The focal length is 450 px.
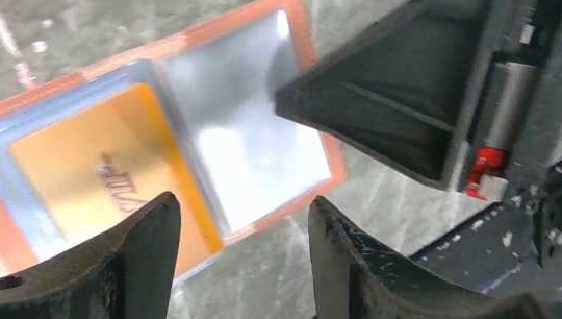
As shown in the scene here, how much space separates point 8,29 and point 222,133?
0.309 ft

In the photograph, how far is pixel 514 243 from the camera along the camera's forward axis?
1.144 feet

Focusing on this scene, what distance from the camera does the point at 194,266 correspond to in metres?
0.220

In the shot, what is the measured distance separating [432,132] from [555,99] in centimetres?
4.5

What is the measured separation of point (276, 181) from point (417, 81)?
0.312 ft

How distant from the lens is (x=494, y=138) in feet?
0.465

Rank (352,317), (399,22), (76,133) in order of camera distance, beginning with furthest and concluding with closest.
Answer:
(76,133) → (399,22) → (352,317)

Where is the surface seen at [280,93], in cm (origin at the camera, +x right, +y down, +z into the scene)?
(0.0, -2.8, 19.1)

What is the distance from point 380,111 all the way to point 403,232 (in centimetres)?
13.9

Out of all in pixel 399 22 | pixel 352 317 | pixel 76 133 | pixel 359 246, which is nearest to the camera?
pixel 352 317

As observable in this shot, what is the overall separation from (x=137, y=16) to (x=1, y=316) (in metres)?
0.151

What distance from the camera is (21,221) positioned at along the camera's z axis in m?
0.176

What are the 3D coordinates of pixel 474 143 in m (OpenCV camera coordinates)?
(0.061, -0.005, 0.145)

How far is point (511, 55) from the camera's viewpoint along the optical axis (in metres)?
0.131

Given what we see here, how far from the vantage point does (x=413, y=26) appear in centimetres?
14.8

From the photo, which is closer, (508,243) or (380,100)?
(380,100)

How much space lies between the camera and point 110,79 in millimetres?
176

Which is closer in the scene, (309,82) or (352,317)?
(352,317)

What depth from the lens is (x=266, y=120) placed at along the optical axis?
21.6cm

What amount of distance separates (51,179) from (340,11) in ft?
0.493

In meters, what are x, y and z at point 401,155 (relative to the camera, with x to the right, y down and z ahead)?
(0.045, -0.001, 0.171)

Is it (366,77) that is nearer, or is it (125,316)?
(125,316)

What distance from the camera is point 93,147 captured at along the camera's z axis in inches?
7.09
